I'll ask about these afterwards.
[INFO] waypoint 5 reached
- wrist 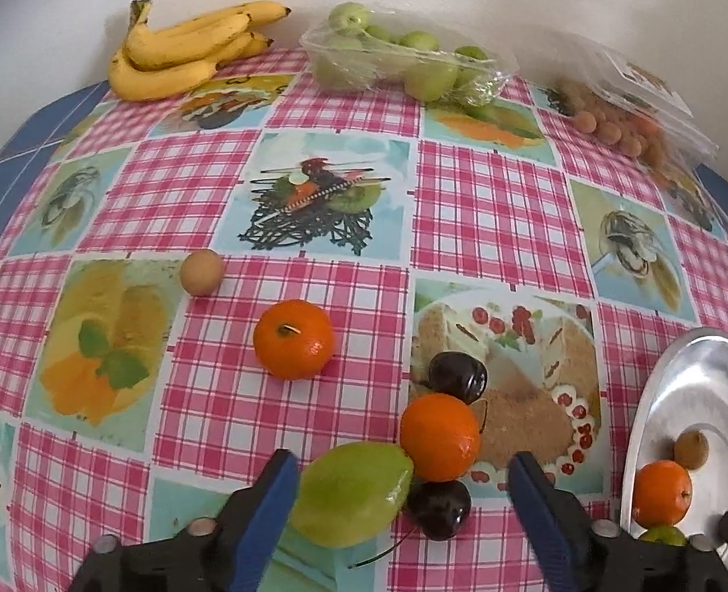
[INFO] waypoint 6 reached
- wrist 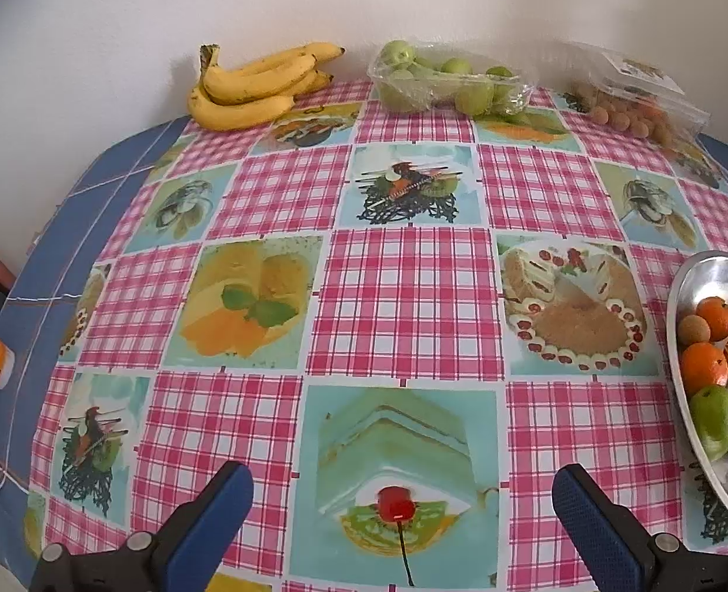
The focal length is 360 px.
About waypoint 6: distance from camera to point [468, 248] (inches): 10.3
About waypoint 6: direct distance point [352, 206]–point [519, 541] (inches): 10.9
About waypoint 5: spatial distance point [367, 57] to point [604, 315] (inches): 10.5
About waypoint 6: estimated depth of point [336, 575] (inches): 5.9
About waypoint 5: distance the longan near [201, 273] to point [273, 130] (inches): 6.0
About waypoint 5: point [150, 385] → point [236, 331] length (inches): 2.3
